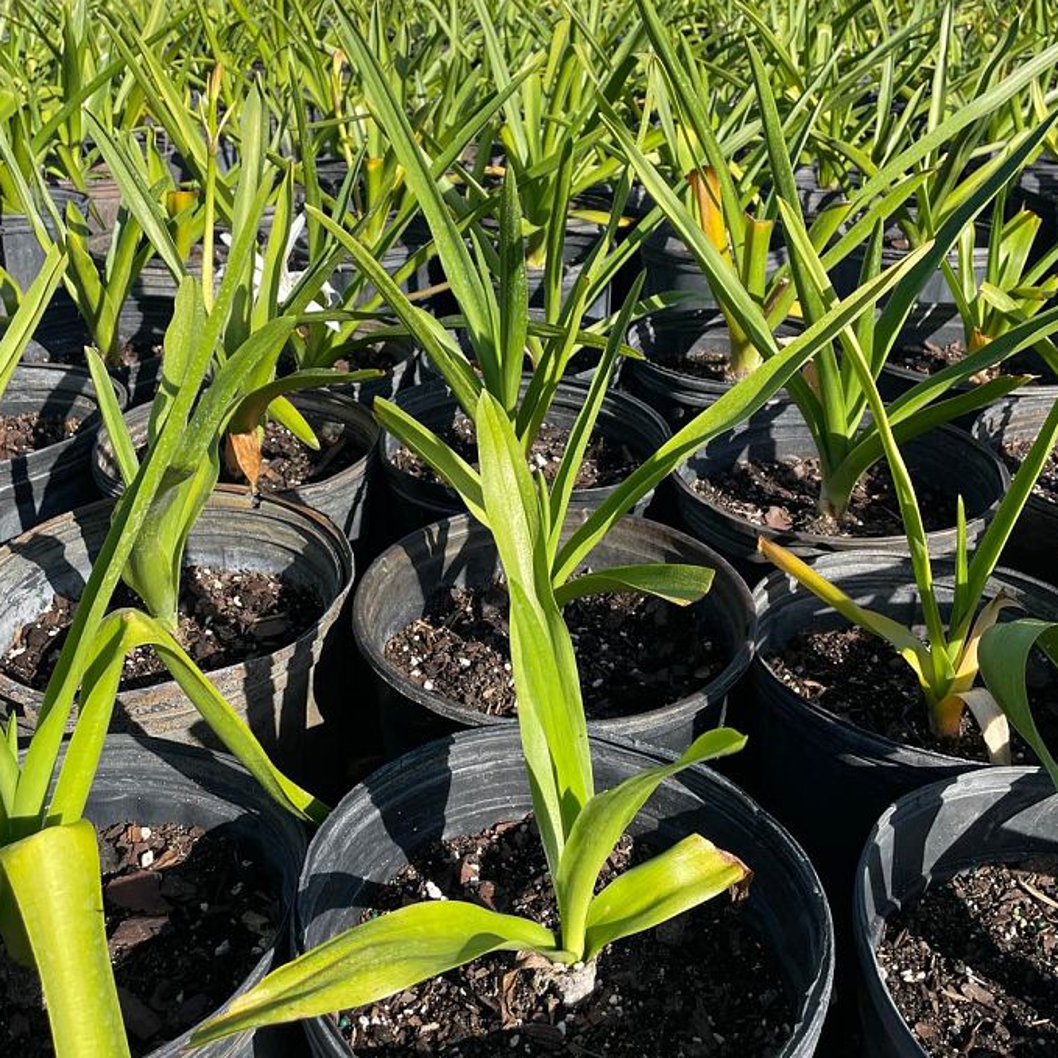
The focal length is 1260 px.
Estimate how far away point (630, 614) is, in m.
1.040
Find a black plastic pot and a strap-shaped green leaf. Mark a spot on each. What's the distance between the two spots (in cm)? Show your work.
Black plastic pot: at (480, 567), depth ≈ 108.1 cm
Strap-shaped green leaf: at (533, 636), depth ≈ 62.6 cm
Gap in the image plane ≈ 3.3 cm
Depth gap = 108.1 - 62.6 = 45.5 cm
Total distance = √(gap in the image plane² + depth gap²) = √(3.3² + 45.5²) = 45.6 cm
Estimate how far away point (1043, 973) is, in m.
0.723
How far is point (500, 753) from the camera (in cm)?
81.0
